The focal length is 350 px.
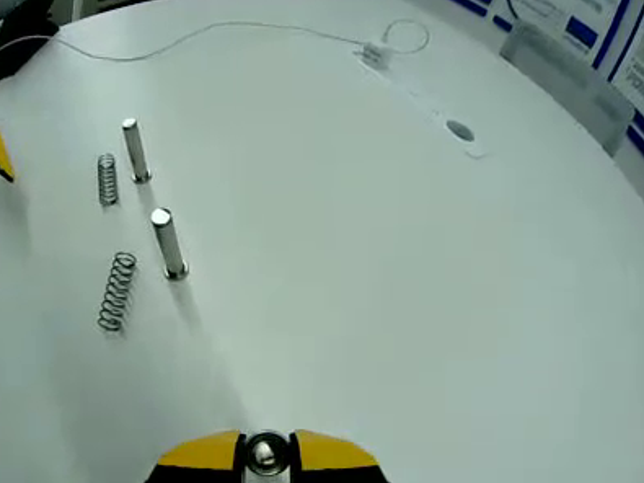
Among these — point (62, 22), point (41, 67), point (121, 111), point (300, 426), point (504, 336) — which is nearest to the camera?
point (300, 426)

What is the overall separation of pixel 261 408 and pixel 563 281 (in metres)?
0.319

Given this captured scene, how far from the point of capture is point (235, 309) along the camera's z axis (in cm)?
20.8

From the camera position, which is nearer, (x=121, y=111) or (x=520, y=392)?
(x=520, y=392)

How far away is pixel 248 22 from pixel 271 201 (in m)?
0.448

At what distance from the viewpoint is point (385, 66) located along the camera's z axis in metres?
0.465

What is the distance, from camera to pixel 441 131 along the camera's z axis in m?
0.395

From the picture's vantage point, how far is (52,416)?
13.7 cm

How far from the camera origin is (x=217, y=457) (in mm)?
75

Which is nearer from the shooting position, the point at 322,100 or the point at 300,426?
the point at 300,426

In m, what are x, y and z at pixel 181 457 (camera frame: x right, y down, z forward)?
(-0.035, 0.057, 0.072)

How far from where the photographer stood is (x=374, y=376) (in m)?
0.202

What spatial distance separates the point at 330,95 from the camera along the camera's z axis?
0.388 metres

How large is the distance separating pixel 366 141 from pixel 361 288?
0.564 ft

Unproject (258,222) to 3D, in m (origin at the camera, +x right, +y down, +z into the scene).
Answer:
(-0.047, -0.014, 0.252)

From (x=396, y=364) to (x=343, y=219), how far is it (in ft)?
0.389

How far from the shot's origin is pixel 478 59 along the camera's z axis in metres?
0.672

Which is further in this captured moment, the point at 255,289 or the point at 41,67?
the point at 41,67

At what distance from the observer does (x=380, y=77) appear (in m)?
0.452

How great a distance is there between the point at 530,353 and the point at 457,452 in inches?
4.36

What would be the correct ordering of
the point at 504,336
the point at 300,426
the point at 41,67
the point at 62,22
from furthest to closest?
the point at 62,22 → the point at 41,67 → the point at 504,336 → the point at 300,426

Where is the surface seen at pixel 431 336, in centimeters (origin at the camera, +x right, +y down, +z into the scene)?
(7.8, 6.5, 22.7)

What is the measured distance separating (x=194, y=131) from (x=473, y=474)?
0.365 m
